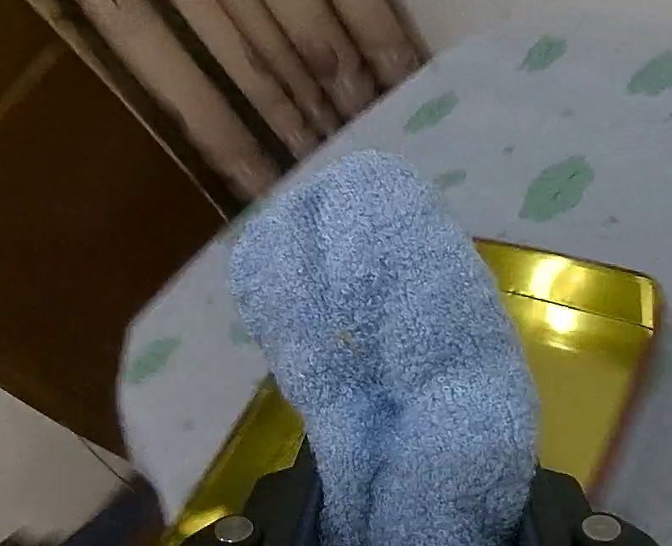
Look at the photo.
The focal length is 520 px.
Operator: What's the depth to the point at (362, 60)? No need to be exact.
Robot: 80 centimeters
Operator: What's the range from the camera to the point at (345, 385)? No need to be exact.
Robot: 11 centimeters
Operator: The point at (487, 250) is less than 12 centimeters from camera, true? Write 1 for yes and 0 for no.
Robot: 0
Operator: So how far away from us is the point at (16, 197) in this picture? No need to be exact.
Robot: 79 centimeters
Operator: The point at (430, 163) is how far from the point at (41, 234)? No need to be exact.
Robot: 74 centimeters
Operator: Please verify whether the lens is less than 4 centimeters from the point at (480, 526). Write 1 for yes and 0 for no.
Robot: 0
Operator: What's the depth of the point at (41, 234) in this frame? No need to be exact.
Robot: 84 centimeters
